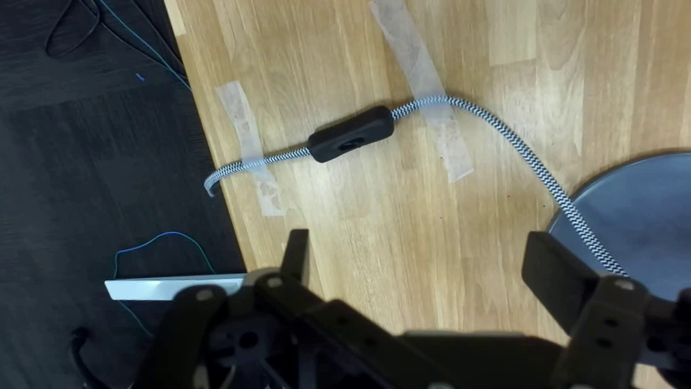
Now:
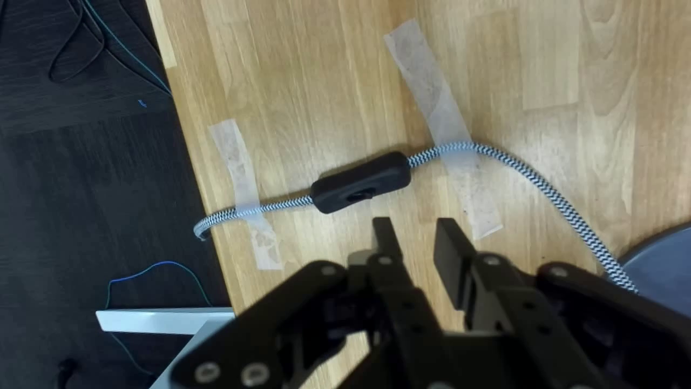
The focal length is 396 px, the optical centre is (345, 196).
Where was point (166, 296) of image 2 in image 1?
[172, 265]
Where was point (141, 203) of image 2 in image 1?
[144, 176]
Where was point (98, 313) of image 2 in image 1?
[107, 283]
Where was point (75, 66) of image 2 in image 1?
[71, 40]
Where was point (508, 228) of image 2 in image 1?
[479, 171]
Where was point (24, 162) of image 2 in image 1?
[26, 138]
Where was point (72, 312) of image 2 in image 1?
[81, 282]
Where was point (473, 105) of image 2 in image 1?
[446, 63]
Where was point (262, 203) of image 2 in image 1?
[265, 156]
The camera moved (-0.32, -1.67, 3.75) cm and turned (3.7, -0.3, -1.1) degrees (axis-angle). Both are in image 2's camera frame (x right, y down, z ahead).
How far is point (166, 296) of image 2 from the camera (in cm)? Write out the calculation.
Same point in image 1: (172, 265)
Lens distortion: small
Without the rotation = (172, 265) rotated by (-3.7, 0.3, 1.1) degrees = (171, 288)
Disparity in y = 288 - 296 = -8 px, too small to triangulate
Estimated depth ≈ 126.8 cm
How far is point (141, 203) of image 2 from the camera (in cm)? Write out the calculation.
Same point in image 1: (144, 176)
Lens distortion: small
Without the rotation = (144, 176) rotated by (-3.7, 0.3, 1.1) degrees = (147, 198)
Disparity in x = 147 - 141 = 6 px, too small to triangulate
Estimated depth ≈ 115.7 cm
